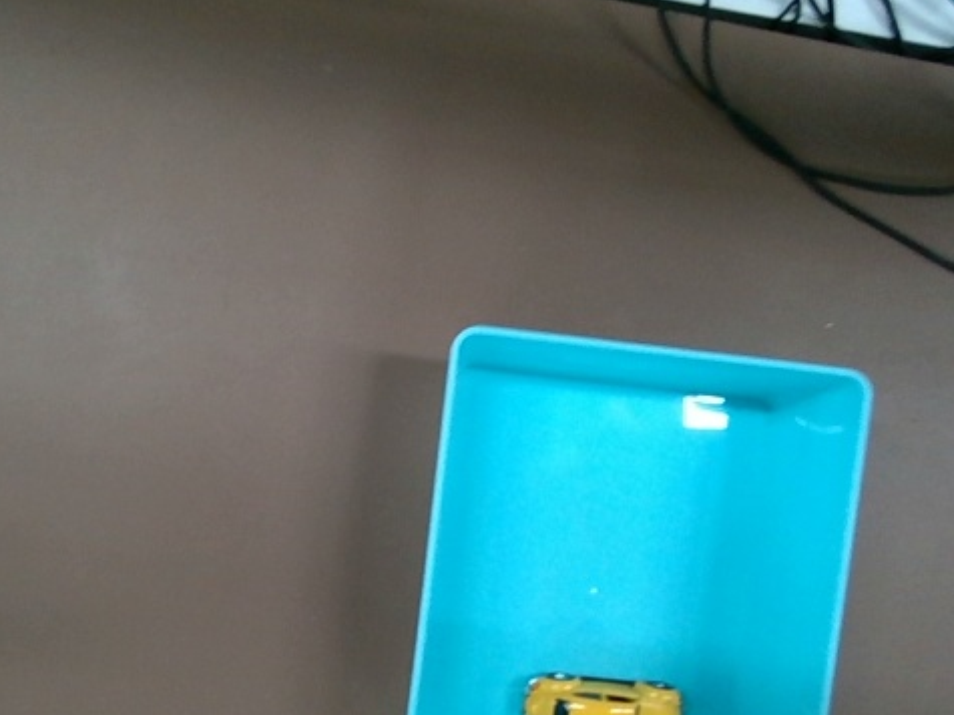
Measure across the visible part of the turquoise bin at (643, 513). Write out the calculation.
Real span ~ 25.2 cm
Edges: (423, 594), (836, 644)
Span in the image = sqrt((836 - 423)**2 + (644 - 594)**2) = 416 px
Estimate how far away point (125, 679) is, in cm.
55.4
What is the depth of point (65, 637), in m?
0.56
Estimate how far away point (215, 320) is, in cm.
54.8
